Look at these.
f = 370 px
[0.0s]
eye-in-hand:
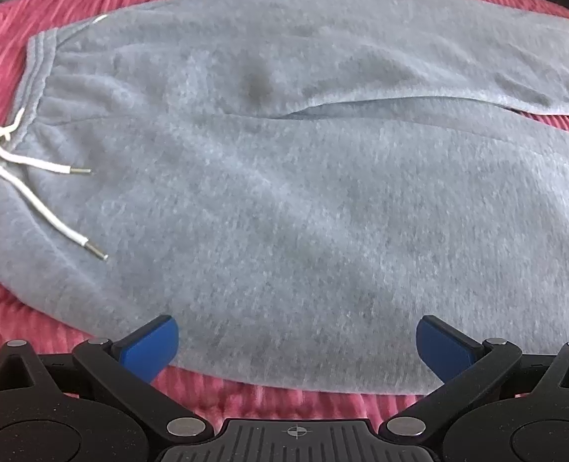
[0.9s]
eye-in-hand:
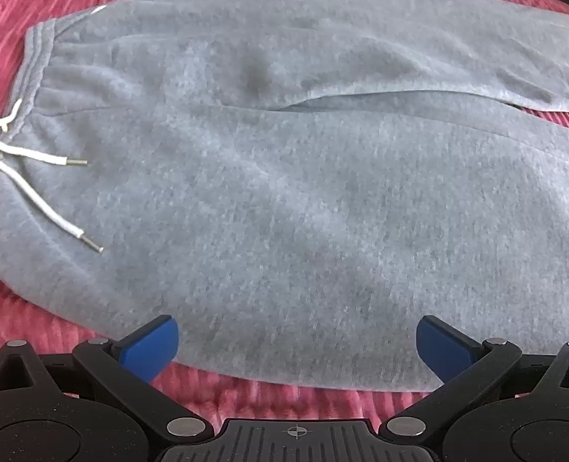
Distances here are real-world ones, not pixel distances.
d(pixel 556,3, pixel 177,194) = 67.7 centimeters
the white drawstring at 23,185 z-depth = 23.5 centimeters
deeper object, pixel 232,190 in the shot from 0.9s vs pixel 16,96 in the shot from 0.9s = Pixel 16,96 in the shot from 0.9s
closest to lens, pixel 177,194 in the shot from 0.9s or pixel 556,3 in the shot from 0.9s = Pixel 177,194 in the shot from 0.9s
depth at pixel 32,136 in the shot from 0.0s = 27.1 centimeters
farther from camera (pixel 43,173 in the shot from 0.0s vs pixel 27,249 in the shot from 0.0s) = Pixel 43,173 in the shot from 0.0s
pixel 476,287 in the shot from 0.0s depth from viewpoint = 21.0 centimeters
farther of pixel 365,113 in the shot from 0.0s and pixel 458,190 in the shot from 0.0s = Pixel 365,113 in the shot from 0.0s
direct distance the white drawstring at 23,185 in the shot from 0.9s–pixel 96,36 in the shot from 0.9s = 21.0 centimeters
